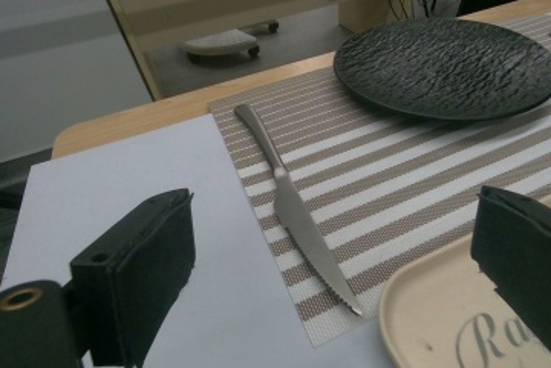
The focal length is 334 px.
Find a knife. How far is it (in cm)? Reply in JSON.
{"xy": [291, 207], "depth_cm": 23.4}
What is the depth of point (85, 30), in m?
1.067
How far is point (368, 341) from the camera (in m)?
0.171
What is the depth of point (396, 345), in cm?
16.3
